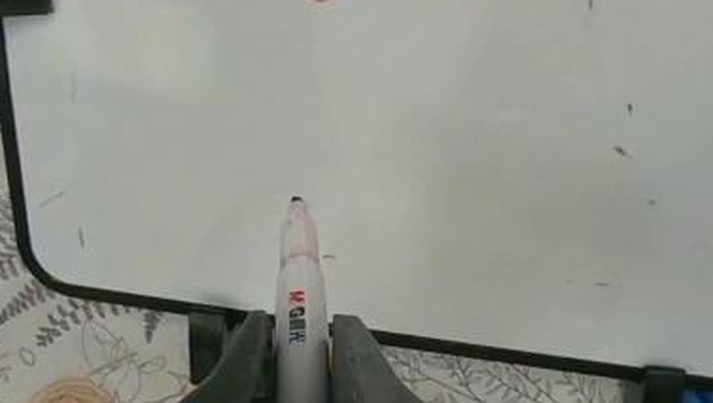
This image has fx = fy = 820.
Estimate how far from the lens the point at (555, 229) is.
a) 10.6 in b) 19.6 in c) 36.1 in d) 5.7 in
a) 10.6 in
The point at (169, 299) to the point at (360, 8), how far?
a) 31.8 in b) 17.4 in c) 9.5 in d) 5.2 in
d) 5.2 in
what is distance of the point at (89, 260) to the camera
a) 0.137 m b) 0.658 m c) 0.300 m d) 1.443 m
c) 0.300 m
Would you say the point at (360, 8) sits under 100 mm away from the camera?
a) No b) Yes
a) No
